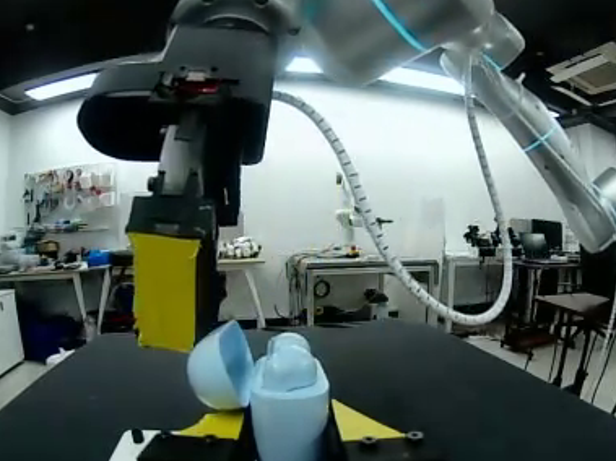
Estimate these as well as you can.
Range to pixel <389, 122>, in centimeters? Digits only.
328.7
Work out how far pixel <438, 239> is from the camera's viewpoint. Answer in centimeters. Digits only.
278.3
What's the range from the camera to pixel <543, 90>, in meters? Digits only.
3.021
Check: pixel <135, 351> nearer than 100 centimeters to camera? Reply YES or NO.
YES
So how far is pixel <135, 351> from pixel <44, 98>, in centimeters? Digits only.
338.5
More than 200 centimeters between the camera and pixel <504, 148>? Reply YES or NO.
YES
